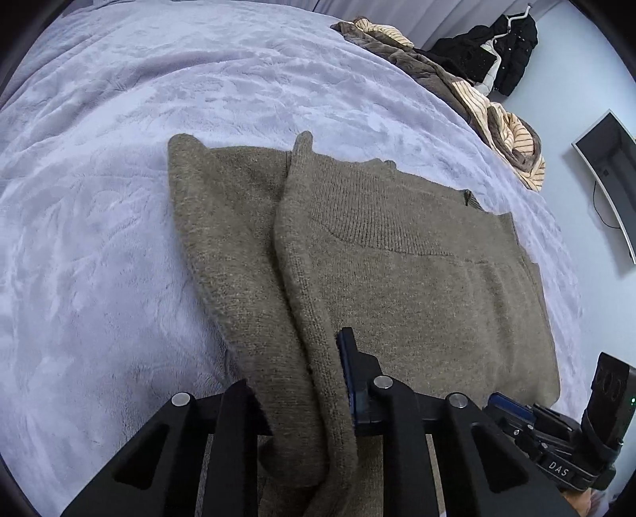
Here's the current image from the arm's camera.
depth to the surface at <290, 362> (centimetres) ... 8.5
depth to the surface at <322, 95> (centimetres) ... 24.0
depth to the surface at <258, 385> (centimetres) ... 7.8
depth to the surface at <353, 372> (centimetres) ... 8.8
